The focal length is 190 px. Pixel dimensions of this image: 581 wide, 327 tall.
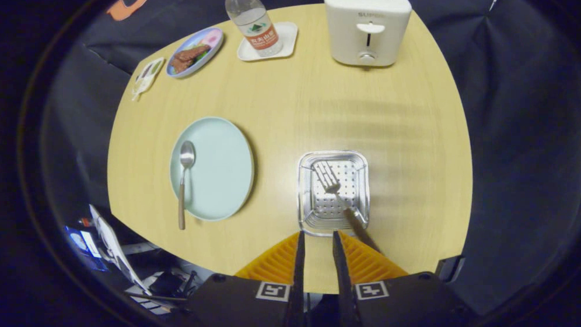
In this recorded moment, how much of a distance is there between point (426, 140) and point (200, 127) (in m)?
0.425

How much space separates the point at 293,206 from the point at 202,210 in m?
0.186

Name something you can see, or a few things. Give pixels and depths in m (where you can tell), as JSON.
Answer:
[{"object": "white toaster", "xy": [367, 21], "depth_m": 0.159}, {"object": "pale green plate", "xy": [221, 168], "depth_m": 0.339}, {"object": "water bottle", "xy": [252, 21]}, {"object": "spoon", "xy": [184, 182], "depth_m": 0.336}, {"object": "small white tray", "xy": [286, 42], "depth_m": 0.334}, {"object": "wire cutlery holder", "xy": [333, 192]}]

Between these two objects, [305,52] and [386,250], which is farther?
[305,52]

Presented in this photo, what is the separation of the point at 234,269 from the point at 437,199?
16.28 inches

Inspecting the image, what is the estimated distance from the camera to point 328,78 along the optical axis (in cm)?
31.0

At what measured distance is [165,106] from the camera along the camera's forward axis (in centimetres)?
42.3

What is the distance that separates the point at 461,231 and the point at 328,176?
28.0 centimetres

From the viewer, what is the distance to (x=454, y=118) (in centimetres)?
23.7

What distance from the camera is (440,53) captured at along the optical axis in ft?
0.794

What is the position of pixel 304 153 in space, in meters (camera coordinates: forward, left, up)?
(0.307, -0.023, 0.020)

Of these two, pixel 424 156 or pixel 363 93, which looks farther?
pixel 363 93

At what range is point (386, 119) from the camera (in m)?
0.276

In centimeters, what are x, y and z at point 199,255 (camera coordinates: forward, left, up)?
(34.3, 22.0, -24.0)

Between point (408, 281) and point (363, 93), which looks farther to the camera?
point (363, 93)

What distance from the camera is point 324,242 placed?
0.281 metres

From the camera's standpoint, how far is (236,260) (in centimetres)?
31.7

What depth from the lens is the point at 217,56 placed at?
0.393m
